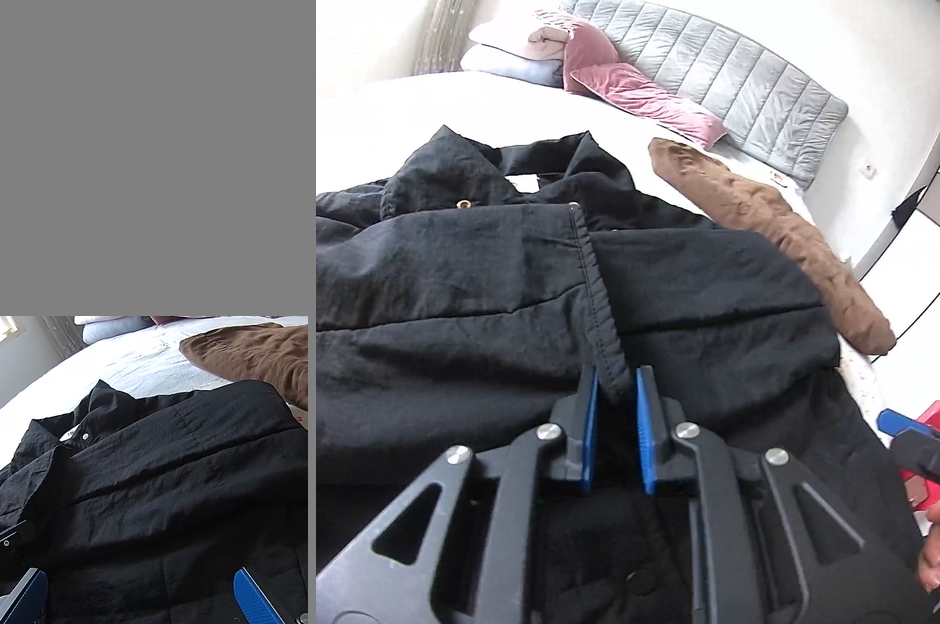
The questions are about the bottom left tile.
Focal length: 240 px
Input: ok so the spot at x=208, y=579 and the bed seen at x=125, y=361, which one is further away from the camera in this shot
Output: The bed seen at x=125, y=361.
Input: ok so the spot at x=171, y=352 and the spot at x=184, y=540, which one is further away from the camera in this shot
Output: The spot at x=171, y=352.
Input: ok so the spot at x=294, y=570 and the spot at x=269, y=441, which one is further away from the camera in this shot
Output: The spot at x=269, y=441.
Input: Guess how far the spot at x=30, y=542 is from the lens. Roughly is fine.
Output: Around 22 centimetres.
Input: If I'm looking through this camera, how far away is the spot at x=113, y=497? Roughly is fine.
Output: Around 24 centimetres.
